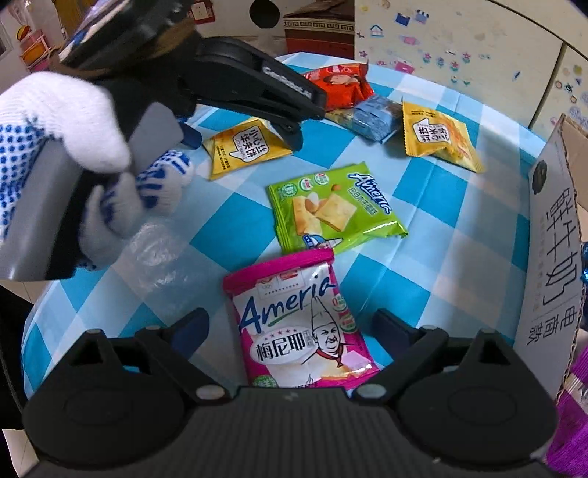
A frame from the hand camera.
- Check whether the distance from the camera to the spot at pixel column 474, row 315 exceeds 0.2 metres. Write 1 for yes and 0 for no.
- 0
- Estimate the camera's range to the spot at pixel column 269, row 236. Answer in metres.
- roughly 0.186 metres
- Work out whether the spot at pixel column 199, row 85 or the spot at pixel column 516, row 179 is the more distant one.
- the spot at pixel column 516, row 179
